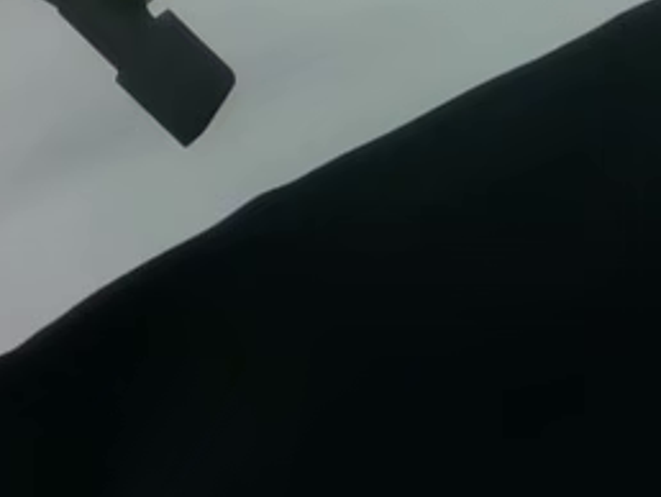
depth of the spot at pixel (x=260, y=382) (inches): 14.4
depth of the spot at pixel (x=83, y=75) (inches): 18.5
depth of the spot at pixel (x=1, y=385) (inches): 14.8
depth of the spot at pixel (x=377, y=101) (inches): 17.5
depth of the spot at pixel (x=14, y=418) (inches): 14.5
